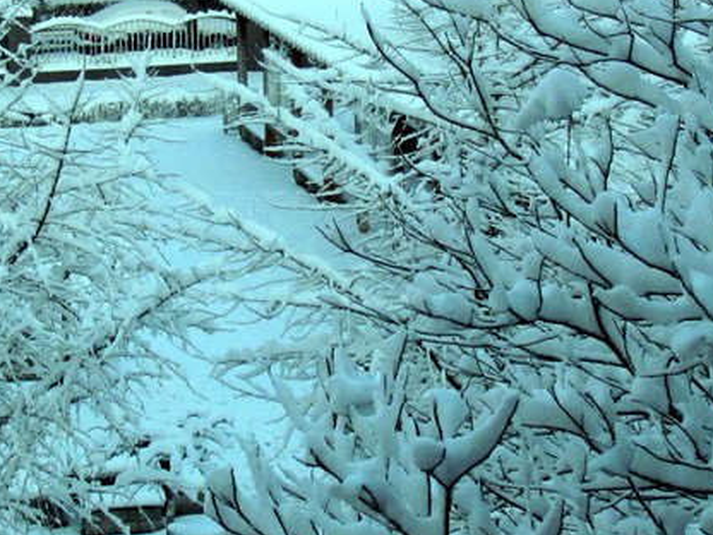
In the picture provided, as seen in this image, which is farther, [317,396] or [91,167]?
[91,167]

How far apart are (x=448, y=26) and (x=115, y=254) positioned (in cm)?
432

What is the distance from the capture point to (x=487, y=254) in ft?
23.5

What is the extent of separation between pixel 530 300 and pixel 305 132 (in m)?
7.68

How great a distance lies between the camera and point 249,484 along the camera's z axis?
17.3 m

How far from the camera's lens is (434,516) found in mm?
5781

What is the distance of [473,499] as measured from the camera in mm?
6532

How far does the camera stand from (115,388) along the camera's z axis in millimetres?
14402

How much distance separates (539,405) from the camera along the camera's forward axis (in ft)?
22.6

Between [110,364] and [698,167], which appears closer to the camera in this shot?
[698,167]

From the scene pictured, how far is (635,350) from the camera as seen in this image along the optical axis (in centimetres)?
717

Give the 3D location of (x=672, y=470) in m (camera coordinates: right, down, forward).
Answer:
(1.01, 0.65, 6.57)

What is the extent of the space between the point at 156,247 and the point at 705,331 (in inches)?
396

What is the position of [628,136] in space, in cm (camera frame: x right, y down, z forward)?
(101, -49, 764)

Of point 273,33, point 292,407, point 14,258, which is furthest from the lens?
point 273,33

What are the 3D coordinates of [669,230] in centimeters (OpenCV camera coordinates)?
(97, -12, 640)

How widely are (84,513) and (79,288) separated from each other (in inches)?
62.1

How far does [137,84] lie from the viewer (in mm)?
15393

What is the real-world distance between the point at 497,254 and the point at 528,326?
316 millimetres

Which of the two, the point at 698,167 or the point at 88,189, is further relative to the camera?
the point at 88,189

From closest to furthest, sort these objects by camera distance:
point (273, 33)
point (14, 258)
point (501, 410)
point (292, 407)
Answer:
point (501, 410)
point (292, 407)
point (14, 258)
point (273, 33)

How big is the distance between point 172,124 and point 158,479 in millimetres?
21585

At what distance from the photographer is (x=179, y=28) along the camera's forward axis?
36.9 m
